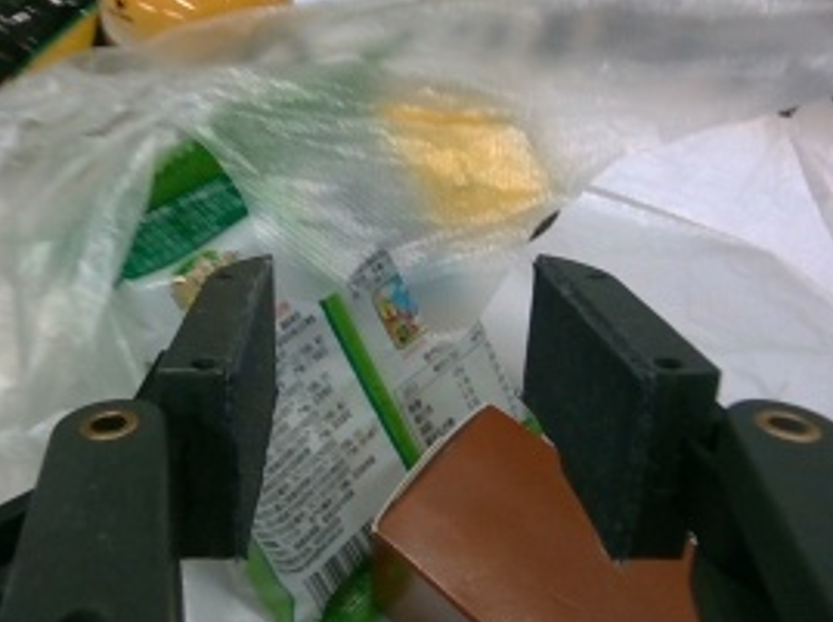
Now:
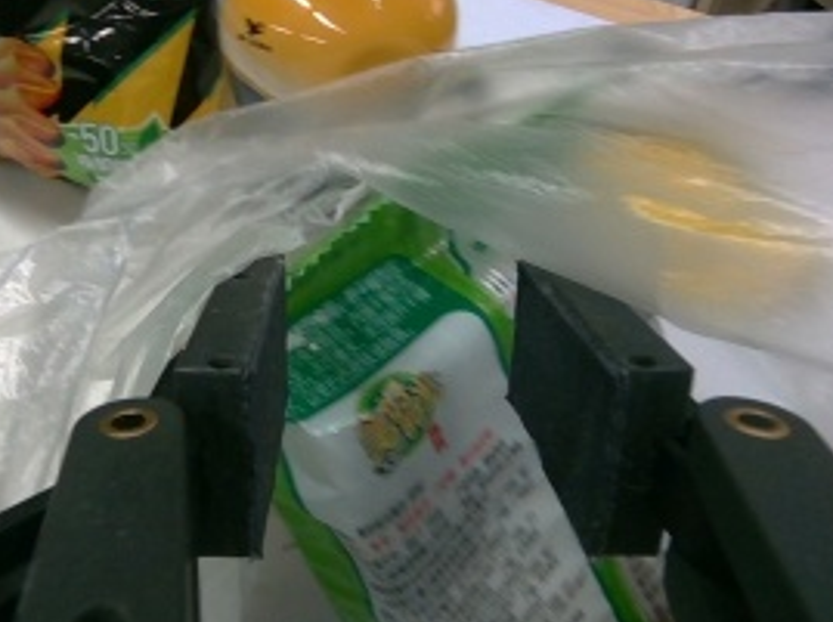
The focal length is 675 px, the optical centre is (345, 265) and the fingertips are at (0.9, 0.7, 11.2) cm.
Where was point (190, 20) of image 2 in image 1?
[94, 8]
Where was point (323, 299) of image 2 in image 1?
[162, 203]
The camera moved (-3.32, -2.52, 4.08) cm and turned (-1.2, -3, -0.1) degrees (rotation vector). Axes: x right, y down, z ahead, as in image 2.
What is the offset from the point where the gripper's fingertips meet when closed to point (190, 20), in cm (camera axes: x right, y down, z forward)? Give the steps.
Same point in image 1: (94, 8)
Lens distortion: small
Without the rotation = (94, 8) rotated by (1.2, 3, 0.1) degrees = (132, -4)
Parallax in x = 132 - 190 = -58 px
Pixels from centre = 132 - 345 = -213 px
Depth = (focal length · move right - pixels from centre · move ahead) / parallax = (675 · (-3.32) - (-213) · 4.08) / (-58) = (-2241 - (-869.04)) / (-58) = -1371.96 / (-58) = 23.7 cm
Right of the camera = (x - centre x) · depth / focal length = (190 - 345) · 23.7 / 675 = -5.4 cm
Down from the camera = (y - centre y) · depth / focal length = (20 - 265) · 23.7 / 675 = -8.6 cm
From the fingertips = (right, down, depth) - fingertips = (-5.4, -8.6, 23.7) - (0.9, 0.7, 11.2) = (-6.3, -9.3, 12.5) cm
Would the fingertips close on that exact spot? no
